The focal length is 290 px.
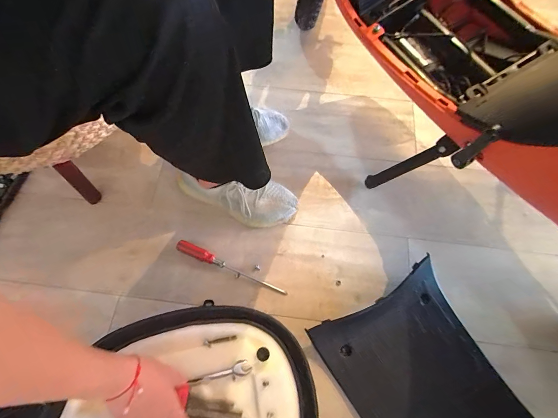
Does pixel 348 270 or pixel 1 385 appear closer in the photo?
pixel 1 385

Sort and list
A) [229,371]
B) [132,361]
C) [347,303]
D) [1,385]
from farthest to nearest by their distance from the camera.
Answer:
[347,303] → [229,371] → [132,361] → [1,385]

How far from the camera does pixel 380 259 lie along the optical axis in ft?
2.09

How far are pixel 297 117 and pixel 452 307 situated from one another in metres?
0.58

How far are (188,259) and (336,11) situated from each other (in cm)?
84.6

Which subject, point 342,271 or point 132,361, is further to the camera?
point 342,271

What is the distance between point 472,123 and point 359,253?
1.078ft

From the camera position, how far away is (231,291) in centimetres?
61.2

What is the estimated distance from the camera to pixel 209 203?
2.123 feet

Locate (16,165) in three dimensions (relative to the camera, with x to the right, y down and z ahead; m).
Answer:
(-0.428, -0.071, 0.468)

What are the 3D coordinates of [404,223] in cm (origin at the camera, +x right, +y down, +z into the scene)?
(29.3, 3.3, 66.8)

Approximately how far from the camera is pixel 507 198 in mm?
697

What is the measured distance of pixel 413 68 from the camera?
523 mm

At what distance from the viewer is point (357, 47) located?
0.83m

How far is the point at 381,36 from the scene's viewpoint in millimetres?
555

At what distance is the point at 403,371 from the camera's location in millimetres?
549

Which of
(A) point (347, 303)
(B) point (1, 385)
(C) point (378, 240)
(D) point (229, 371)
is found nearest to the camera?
(B) point (1, 385)

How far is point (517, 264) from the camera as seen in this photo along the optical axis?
60.6cm

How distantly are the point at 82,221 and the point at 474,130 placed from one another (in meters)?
0.81

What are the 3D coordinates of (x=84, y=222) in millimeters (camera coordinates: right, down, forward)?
(-457, 31, 673)

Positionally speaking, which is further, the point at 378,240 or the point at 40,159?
the point at 378,240

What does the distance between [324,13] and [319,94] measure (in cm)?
31.2

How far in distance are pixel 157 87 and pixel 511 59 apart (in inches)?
25.78
